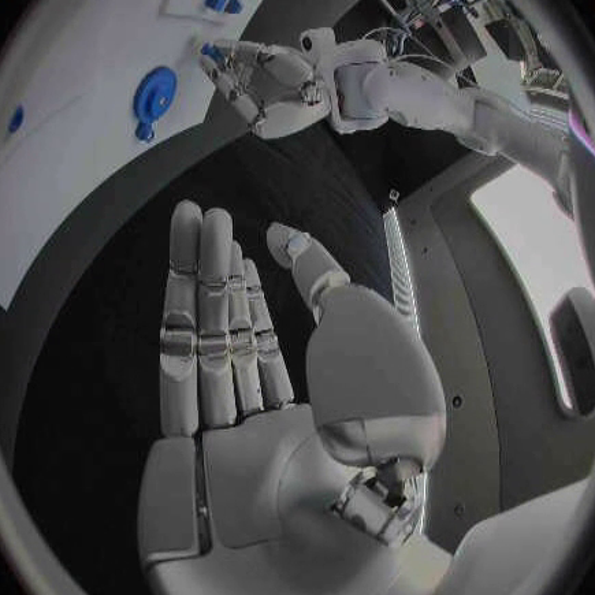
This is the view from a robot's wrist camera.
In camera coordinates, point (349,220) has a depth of 174 cm.
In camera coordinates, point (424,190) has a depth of 225 cm.
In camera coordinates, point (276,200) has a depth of 108 cm.
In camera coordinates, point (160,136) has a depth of 19 cm.
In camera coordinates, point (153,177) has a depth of 25 cm.
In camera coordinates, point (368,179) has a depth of 268 cm.
